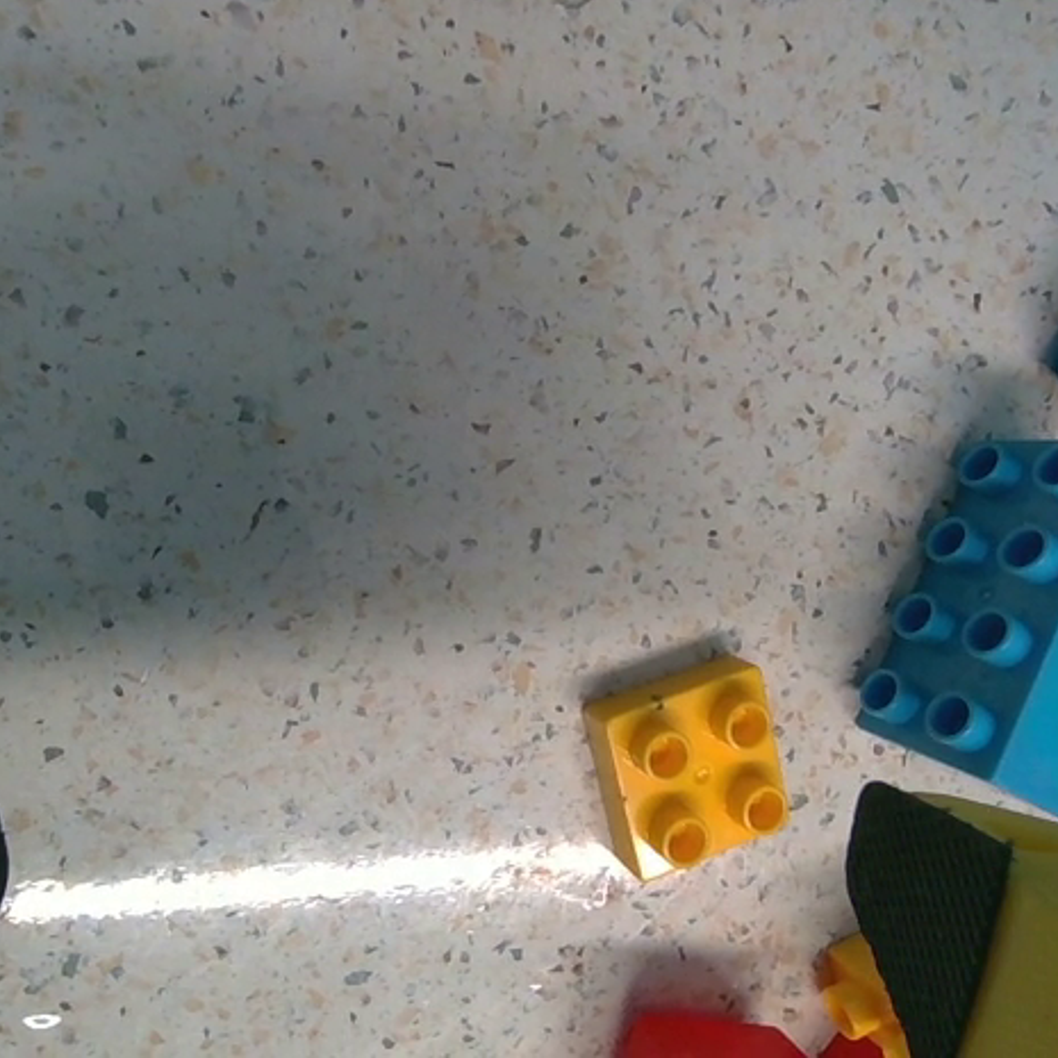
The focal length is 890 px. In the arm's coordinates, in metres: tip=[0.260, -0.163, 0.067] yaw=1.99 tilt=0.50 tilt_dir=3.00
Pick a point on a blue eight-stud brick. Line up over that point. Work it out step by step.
Blue eight-stud brick: at (995, 615)
Going straight down, the gripper lands at: (331, 697)
Gap right in the picture ≈ 0.114 m
Gap up in the picture ≈ 0.013 m
Picture right, in the arm's axes = (cos(yaw), sin(yaw)) = (cos(1.99), sin(1.99)) = (-0.407, 0.913)
Picture up, in the arm's axes = (-sin(yaw), cos(yaw)) = (-0.913, -0.407)
Move = gap right × picture right + gap up × picture up = 0.114 × (-0.407, 0.913) + 0.013 × (-0.913, -0.407) = (-0.058, 0.099) m
New position = tip + move = (0.260, -0.163) + (-0.058, 0.099) = (0.202, -0.064) m
Length of the move = √((-0.058)² + 0.099²) = 0.115 m
Lined up to begin with (within 0.02 m)? 0.115 ≥ 0.02, so no
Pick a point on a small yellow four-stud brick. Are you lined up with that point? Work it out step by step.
Small yellow four-stud brick: at (688, 767)
Going straight down, the gripper lands at: (331, 697)
Gap right in the picture ≈ 0.059 m
Gap up in the picture ≈ -0.013 m
Picture right, in the arm's axes = (cos(yaw), sin(yaw)) = (cos(1.99), sin(1.99)) = (-0.407, 0.913)
Picture up, in the arm's axes = (-sin(yaw), cos(yaw)) = (-0.913, -0.407)
Move = gap right × picture right + gap up × picture up = 0.059 × (-0.407, 0.913) + (-0.013) × (-0.913, -0.407) = (-0.012, 0.059) m
New position = tip + move = (0.260, -0.163) + (-0.012, 0.059) = (0.248, -0.104) m
Length of the move = √((-0.012)² + 0.059²) = 0.060 m
Lined up (within 0.02 m)? 0.060 ≥ 0.02, so no
